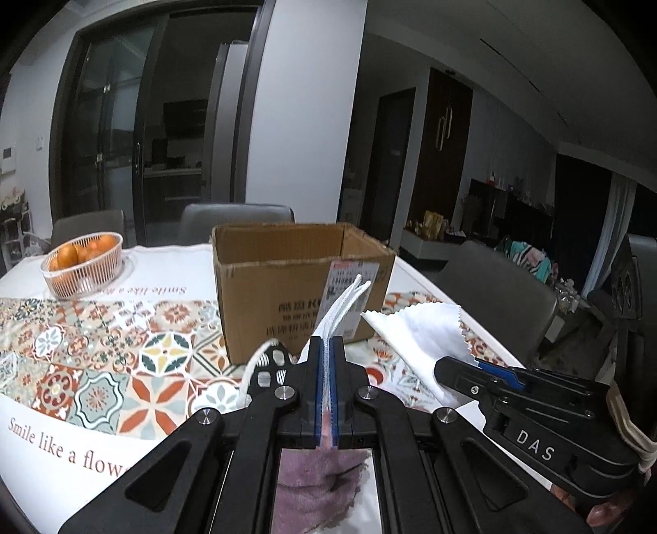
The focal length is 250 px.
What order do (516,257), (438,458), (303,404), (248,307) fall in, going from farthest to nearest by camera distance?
(516,257) → (248,307) → (303,404) → (438,458)

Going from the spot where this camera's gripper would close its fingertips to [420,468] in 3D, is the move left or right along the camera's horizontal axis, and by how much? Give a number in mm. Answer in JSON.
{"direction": "right", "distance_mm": 24}

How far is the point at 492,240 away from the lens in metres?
2.888

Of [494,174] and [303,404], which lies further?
[494,174]

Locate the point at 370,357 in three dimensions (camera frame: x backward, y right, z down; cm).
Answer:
(-36.4, 6.8, 11.7)

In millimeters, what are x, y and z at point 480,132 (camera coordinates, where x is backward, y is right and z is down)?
(-2261, 1885, -1794)

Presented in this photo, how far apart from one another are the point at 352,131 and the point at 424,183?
1.625 meters

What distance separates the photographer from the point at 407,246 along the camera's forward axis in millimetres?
2564

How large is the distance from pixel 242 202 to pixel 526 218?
3814 mm

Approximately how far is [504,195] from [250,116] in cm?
321.1

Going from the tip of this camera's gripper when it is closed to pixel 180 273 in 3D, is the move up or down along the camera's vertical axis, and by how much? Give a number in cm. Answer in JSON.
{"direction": "up", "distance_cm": 4.8}

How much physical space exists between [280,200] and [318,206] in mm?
241

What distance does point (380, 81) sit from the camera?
2.679m

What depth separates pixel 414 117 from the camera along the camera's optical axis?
7.402 feet

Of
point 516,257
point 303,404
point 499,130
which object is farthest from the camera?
point 499,130

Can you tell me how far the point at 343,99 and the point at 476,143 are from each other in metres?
2.106

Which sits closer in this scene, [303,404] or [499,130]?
[303,404]

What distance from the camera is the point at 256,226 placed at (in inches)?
14.85

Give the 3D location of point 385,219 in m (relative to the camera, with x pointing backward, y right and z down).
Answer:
(-3.127, 0.771, -0.775)

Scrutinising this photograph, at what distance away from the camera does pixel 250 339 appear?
29.8 centimetres

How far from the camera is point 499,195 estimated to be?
8.613ft

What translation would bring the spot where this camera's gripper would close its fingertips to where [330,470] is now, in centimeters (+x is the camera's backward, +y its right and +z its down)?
(-3.7, 0.4, 12.6)

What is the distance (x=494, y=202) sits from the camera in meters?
2.647

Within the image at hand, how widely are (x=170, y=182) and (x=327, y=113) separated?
2.540 metres

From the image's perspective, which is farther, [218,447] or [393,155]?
[393,155]

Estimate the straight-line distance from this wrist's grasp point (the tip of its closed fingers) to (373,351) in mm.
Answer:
269

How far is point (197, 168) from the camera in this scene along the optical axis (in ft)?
9.030
